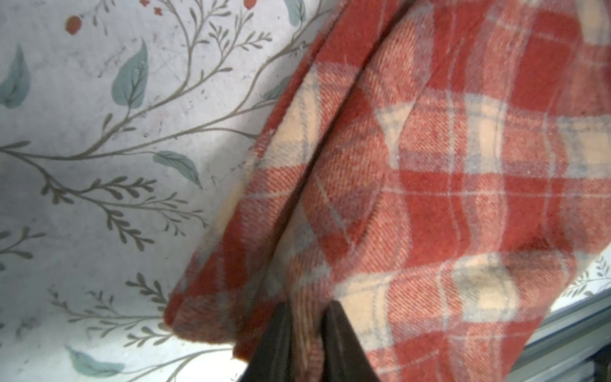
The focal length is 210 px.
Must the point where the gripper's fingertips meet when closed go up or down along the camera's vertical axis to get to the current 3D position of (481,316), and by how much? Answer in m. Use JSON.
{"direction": "down", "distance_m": 0.025}

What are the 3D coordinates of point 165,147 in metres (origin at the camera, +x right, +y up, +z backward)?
(-0.072, 0.021, -0.110)

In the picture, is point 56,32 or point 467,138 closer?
point 56,32

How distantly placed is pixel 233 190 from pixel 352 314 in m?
0.091

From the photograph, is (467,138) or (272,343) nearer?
(272,343)

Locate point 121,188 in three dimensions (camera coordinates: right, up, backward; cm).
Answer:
(-9.1, 0.1, -10.6)

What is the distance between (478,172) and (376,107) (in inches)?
3.28

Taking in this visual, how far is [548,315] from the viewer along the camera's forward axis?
179 mm

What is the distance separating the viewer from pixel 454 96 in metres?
0.124

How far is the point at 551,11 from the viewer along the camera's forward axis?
0.137m

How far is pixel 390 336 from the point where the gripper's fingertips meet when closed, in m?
0.065

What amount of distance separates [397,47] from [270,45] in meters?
0.067

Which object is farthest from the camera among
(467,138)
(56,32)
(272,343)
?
(467,138)

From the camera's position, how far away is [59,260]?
10.2cm

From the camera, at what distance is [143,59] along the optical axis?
10.5cm

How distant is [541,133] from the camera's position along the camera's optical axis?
149 millimetres

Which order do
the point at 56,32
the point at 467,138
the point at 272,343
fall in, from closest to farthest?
the point at 272,343, the point at 56,32, the point at 467,138

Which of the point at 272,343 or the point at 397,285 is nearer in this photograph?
the point at 272,343

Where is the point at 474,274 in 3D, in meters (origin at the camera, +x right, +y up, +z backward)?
(0.110, -0.051, -0.138)

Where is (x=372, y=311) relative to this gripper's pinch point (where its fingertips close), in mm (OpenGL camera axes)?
(38, -14, -26)

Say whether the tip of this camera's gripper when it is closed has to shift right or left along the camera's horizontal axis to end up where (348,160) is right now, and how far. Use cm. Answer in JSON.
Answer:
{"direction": "right", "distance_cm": 2.1}

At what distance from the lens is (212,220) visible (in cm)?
11.7

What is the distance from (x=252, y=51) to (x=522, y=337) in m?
0.247

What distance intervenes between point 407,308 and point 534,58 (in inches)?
6.72

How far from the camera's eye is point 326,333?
2.88 inches

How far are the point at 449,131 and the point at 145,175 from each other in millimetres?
169

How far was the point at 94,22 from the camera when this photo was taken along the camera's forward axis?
99 millimetres
